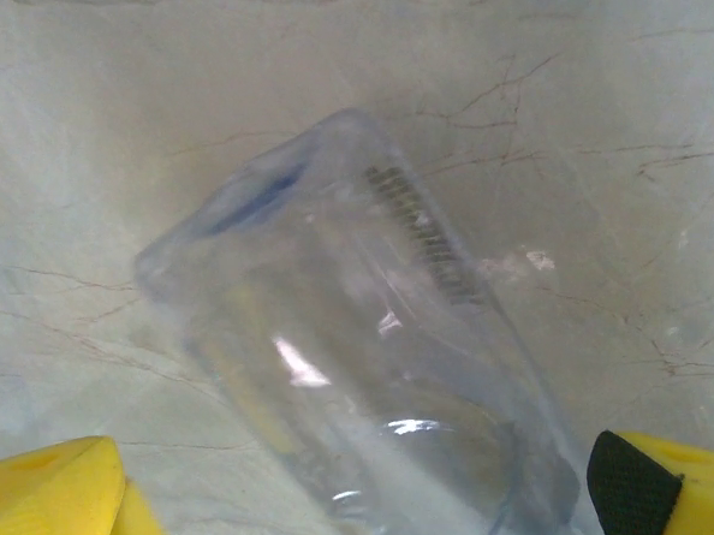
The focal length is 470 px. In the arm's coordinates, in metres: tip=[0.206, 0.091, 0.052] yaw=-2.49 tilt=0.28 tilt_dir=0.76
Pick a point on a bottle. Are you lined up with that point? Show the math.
Bottle: pixel (367, 364)
Spot straight below the gripper: (398, 333)
Error right in the picture: about -0.009 m
Error up in the picture: about -0.013 m
Picture right, in the arm's axes = (cos(yaw), sin(yaw)) = (cos(-2.49), sin(-2.49)) = (-0.795, -0.606)
Picture up, in the arm's axes = (-sin(yaw), cos(yaw)) = (0.606, -0.795)
Move = error right * picture right + error up * picture up = -0.009 * (-0.795, -0.606) + (-0.013) * (0.606, -0.795) = (-0.001, 0.016) m
New position = tip + move = (0.206, 0.091) + (-0.001, 0.016) = (0.205, 0.107) m
Length of the move = sqrt((-0.001)^2 + 0.016^2) = 0.016 m
Lined up (within 0.02 m)? 0.016 < 0.02, so yes
